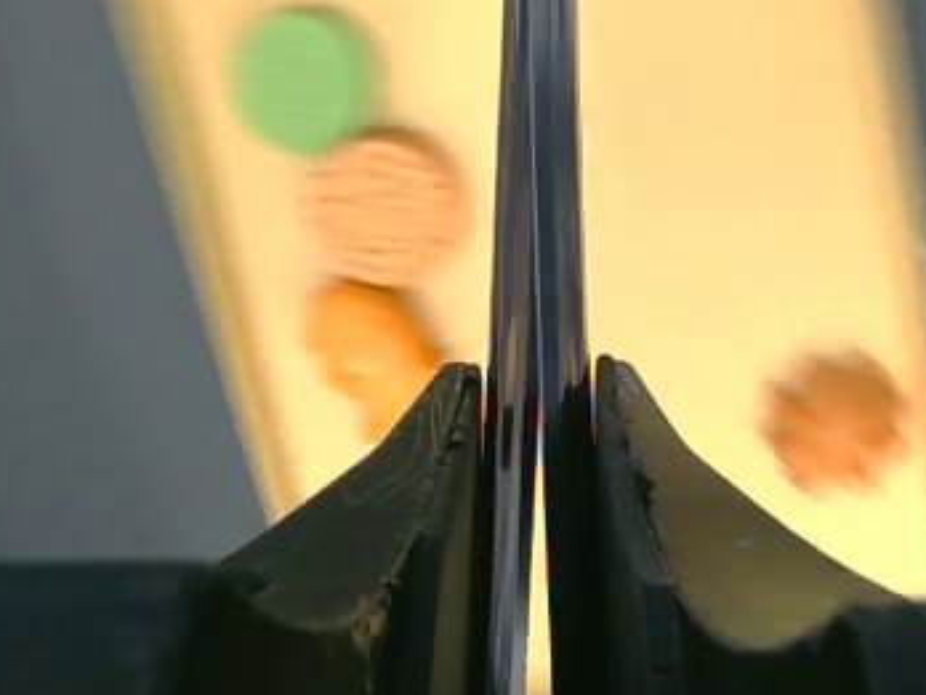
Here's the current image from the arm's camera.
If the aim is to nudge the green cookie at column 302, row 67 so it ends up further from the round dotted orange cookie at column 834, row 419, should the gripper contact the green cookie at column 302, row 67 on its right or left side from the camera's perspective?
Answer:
Right
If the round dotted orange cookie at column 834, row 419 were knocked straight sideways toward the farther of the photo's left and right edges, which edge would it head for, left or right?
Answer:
Left
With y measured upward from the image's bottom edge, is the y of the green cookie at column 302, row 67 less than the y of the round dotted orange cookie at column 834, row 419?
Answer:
No
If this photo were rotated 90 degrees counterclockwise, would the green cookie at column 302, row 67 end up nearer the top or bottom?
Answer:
Bottom
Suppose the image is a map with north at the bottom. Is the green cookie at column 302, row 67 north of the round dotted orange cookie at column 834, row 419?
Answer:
No
